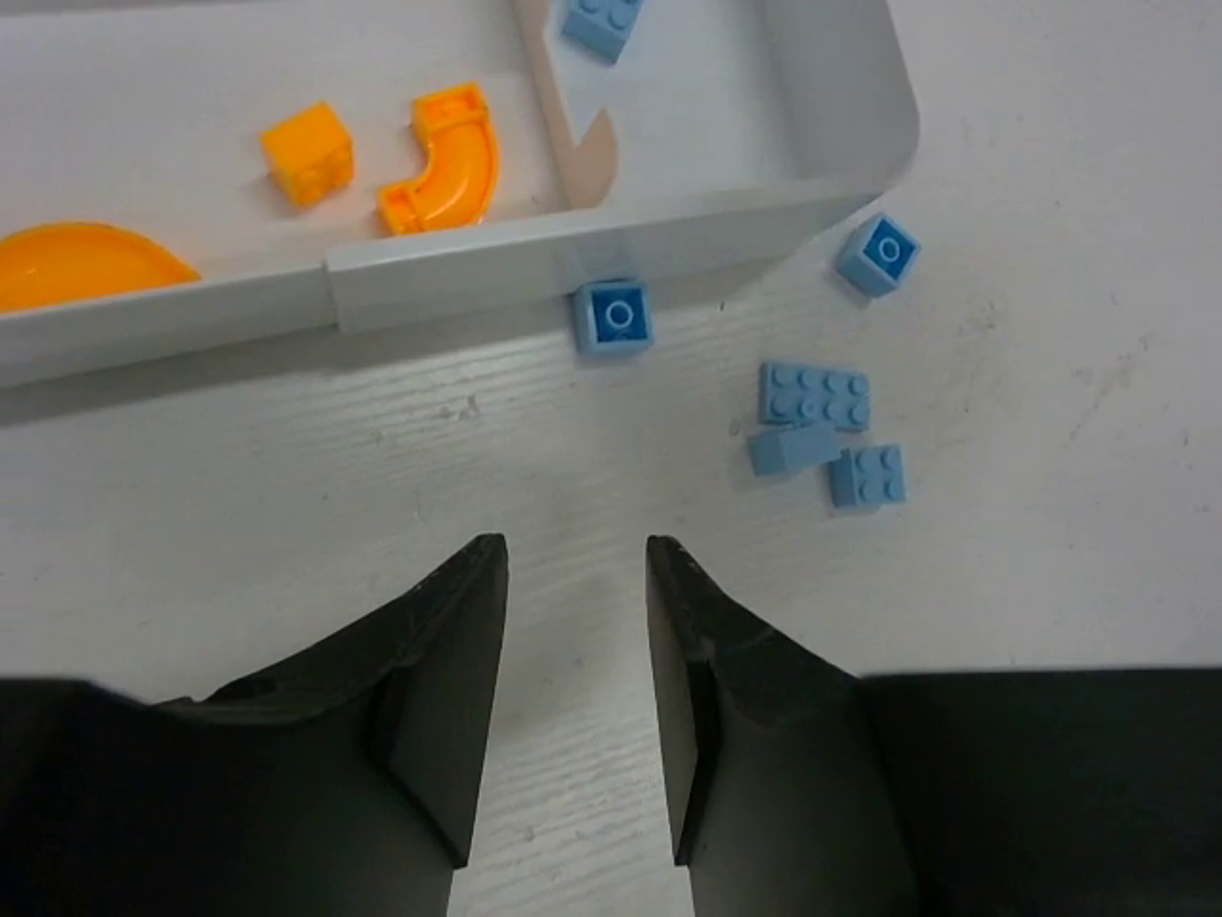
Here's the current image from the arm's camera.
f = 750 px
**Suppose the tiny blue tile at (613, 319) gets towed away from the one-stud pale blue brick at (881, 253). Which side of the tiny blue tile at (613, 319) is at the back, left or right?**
Right.

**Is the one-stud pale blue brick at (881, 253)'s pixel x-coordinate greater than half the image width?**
Yes.

